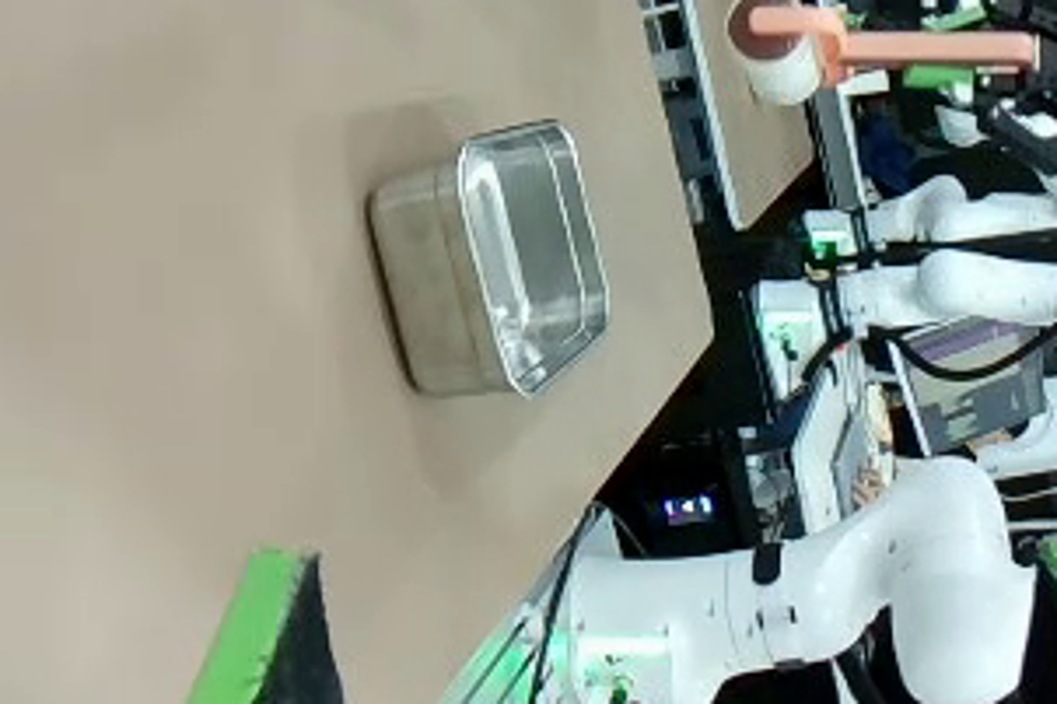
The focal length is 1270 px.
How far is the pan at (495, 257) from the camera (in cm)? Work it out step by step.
Real span: about 11.8 cm
Edges: (461, 146), (521, 398)
Span in pixels = sqrt((521 - 461)^2 + (398 - 146)^2) = 259 px
Distance = focal length * real span / span in pixels = 1270 * 11.8 / 259 = 57.9 cm
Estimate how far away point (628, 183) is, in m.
1.05
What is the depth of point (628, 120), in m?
1.09
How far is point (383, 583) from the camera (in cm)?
52.9
